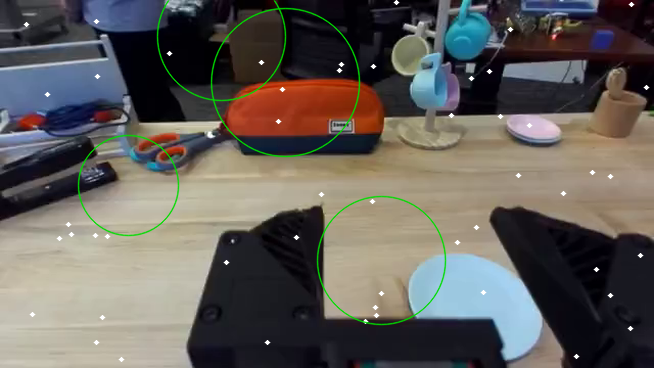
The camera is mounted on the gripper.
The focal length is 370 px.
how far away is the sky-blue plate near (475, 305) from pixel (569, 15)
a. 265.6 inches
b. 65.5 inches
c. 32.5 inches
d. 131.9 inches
b
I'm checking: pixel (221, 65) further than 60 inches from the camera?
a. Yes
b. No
a
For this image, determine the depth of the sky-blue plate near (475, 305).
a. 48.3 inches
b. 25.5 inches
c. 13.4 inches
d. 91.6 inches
c
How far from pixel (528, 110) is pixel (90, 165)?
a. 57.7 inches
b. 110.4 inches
b
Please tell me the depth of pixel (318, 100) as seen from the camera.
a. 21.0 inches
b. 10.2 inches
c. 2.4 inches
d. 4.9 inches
a
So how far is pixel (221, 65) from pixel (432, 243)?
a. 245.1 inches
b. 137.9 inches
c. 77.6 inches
b
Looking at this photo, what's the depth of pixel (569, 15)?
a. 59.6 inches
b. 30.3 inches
a
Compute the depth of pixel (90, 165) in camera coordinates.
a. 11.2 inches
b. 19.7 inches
b
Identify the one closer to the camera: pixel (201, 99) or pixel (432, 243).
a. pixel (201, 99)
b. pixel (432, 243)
b
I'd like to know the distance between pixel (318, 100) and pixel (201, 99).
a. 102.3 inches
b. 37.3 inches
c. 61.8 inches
a
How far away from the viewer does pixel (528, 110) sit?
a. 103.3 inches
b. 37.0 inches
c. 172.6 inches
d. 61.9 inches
a
